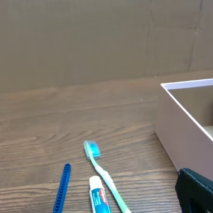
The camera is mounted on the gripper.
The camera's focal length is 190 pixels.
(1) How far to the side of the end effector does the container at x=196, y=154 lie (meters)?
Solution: 0.138 meters right
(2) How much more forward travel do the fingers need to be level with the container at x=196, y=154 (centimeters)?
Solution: 11.4 centimeters
